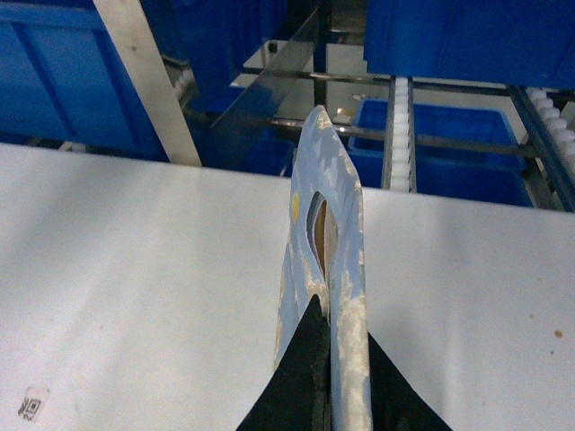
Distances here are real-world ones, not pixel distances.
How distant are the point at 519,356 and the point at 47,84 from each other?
21.25 inches

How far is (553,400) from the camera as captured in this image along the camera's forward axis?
0.23 meters

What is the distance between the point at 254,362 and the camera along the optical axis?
25.3 cm

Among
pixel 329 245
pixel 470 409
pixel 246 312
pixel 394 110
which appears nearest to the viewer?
pixel 329 245

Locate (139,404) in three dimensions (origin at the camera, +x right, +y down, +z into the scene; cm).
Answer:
(-10.6, 12.6, 24.5)

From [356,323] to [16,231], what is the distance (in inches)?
15.33

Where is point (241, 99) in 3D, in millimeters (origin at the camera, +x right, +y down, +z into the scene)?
(-76, -176, 514)

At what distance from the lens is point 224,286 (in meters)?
0.29

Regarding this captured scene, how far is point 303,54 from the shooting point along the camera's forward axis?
791 millimetres

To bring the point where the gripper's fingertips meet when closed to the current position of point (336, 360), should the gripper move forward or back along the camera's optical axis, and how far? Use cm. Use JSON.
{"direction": "back", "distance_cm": 3.0}

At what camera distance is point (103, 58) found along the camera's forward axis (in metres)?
0.37

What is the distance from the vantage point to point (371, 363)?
7.2cm

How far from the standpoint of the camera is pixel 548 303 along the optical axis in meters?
0.27

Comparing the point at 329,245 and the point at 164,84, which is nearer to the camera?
the point at 329,245

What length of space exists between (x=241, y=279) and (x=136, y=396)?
10.9 cm

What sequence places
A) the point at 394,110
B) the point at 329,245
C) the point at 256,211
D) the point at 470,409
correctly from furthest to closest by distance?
the point at 394,110
the point at 256,211
the point at 470,409
the point at 329,245

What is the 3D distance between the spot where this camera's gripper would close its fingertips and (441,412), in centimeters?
17.8

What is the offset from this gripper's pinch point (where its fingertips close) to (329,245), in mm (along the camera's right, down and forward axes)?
(2, -15, 12)

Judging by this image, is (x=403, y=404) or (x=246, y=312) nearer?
(x=403, y=404)

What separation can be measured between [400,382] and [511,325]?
23.4cm

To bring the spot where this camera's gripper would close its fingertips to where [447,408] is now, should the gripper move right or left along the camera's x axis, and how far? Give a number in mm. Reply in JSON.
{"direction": "right", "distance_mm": 88}

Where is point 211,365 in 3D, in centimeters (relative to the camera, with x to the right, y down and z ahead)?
(-5.9, 10.2, 25.5)

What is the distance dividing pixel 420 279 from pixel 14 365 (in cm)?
31.0

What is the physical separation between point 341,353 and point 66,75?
1.525 feet

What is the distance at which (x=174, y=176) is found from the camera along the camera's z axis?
376mm

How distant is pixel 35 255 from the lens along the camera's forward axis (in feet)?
1.05
